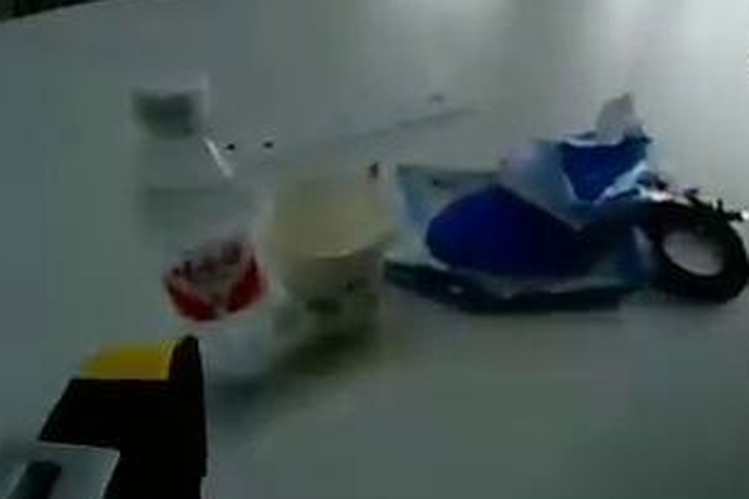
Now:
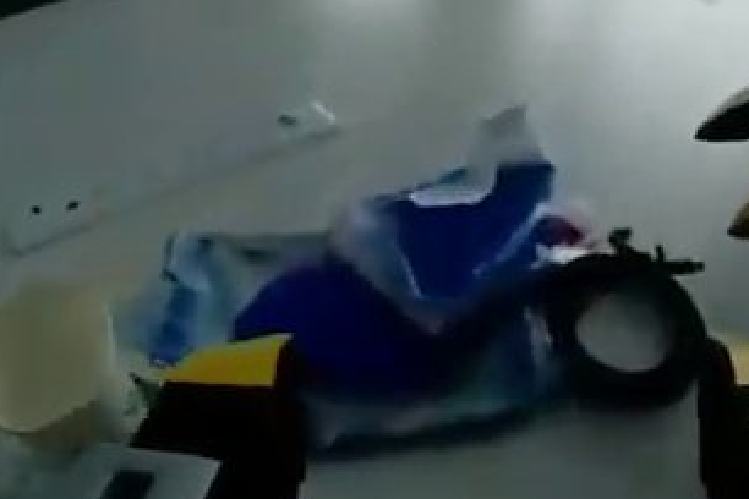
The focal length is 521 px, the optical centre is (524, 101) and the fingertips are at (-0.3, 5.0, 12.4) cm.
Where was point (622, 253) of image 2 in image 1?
[693, 203]
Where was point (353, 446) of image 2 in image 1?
[519, 302]
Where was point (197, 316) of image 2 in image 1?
[399, 219]
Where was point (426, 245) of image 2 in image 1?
[579, 170]
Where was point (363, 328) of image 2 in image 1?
[522, 232]
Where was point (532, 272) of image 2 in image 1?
[638, 203]
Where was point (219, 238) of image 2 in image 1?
[415, 168]
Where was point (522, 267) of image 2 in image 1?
[632, 199]
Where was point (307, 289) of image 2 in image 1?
[479, 207]
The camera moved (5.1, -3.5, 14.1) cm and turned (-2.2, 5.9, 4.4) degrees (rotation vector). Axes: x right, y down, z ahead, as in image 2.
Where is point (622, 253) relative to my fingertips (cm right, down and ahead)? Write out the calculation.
In image 1: (693, 203)
Lens distortion: small
With the camera's turn undone = (693, 203) rotated by (2.2, -5.9, -4.4) degrees = (641, 169)
Parallax in y = 169 - 253 = -84 px
Pixels from centre = 169 - 101 = 68 px
Depth = (focal length * move down - pixels from centre * move ahead) / parallax = (521 * (-3.5) - 68 * 14.1) / (-84) = (-1823.5 - 958.8) / (-84) = -2782.3 / (-84) = 33.1 cm
Right of the camera ~ 6.6 cm
Down from the camera ~ 10.1 cm
From the fingertips = (right, down, depth) - fingertips = (6.6, 10.1, 33.1) - (-0.3, 5.0, 12.4) = (6.9, 5.1, 20.7) cm
Between the fingers? no
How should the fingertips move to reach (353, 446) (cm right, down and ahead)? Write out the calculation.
In image 1: (519, 302)
Lens distortion: too large to triangulate
Estimated depth ~ 19.6 cm
Right of the camera ~ -8.0 cm
Down from the camera ~ 16.2 cm
From the fingertips = (right, down, depth) - fingertips = (-8.0, 16.2, 19.6) - (-0.3, 5.0, 12.4) = (-7.7, 11.2, 7.2) cm
Between the fingers? no
